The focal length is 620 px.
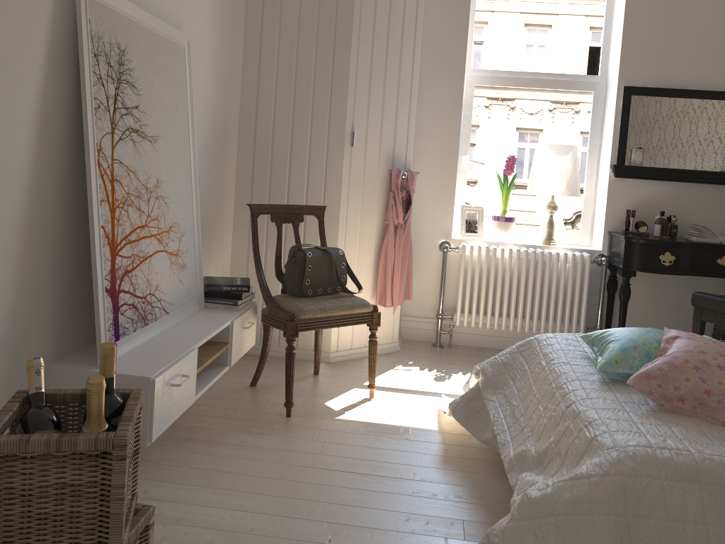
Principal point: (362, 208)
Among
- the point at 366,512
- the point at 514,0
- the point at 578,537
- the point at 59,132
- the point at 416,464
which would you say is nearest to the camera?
the point at 578,537

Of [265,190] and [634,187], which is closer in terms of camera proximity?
[265,190]

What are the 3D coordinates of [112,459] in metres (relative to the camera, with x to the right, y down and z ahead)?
(-0.49, 0.49, 1.22)

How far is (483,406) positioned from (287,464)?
0.80 metres

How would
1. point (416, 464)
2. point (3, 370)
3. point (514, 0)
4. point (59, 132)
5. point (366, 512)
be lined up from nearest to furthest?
point (3, 370), point (59, 132), point (366, 512), point (416, 464), point (514, 0)

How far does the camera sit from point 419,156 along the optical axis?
407 cm

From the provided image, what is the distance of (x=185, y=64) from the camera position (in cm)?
262

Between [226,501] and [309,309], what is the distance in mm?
934

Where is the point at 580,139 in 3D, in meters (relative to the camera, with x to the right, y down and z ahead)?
(1.46, -0.47, 4.20)

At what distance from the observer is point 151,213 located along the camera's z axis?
2.26 meters

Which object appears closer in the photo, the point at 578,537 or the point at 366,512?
the point at 578,537

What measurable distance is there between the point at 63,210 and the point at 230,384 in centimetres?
147

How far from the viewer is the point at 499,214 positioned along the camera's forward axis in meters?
4.28

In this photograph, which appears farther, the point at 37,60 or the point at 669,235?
the point at 669,235

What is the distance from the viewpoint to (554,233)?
4.24 meters

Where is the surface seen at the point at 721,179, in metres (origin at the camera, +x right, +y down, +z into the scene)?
(2.20, -0.18, 3.83)

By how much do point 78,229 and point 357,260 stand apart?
186cm

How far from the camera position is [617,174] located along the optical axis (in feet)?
12.8

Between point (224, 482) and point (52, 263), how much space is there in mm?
934

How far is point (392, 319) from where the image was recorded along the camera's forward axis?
12.5ft

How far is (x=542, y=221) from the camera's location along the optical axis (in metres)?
4.25

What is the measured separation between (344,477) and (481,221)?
2.26 meters

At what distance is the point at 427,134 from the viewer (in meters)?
4.05
